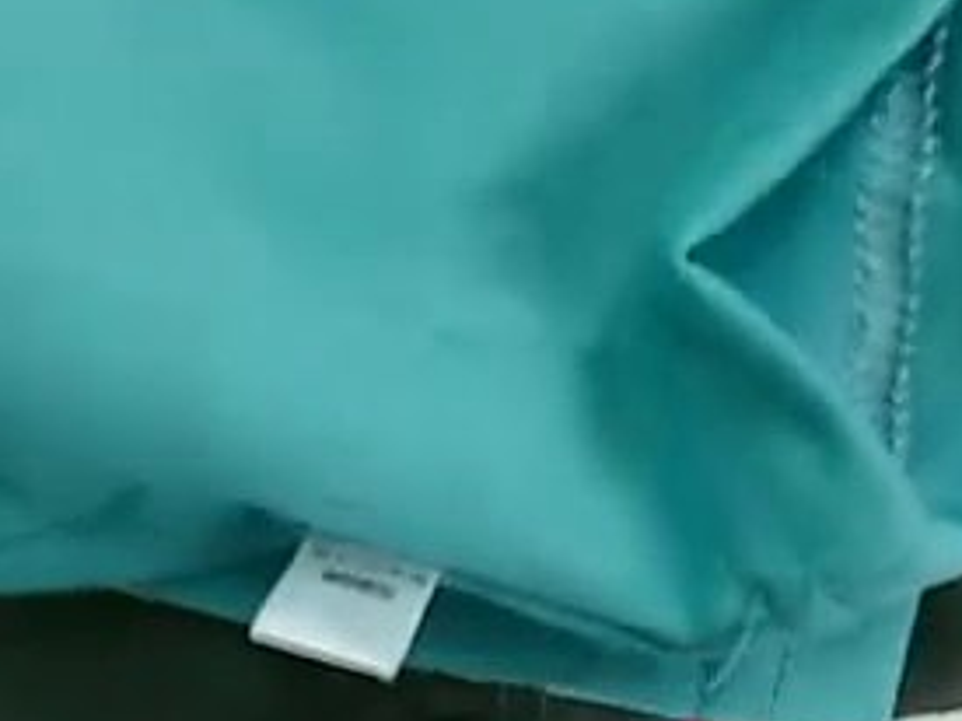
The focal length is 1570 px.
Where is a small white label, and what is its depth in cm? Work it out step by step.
Location: (348, 603)
Opposite edges: (278, 585), (419, 627)
Size in the image = √((419 - 278)² + (627 - 585)²) = 147 px
True size ≈ 1.4 cm
Depth = focal length × true size / size in the image = 1570 × 1.4 / 147 = 15.0 cm
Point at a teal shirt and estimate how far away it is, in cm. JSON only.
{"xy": [78, 173], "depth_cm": 14.8}
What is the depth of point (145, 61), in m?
0.152
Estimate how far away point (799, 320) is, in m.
0.149
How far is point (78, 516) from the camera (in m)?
0.157
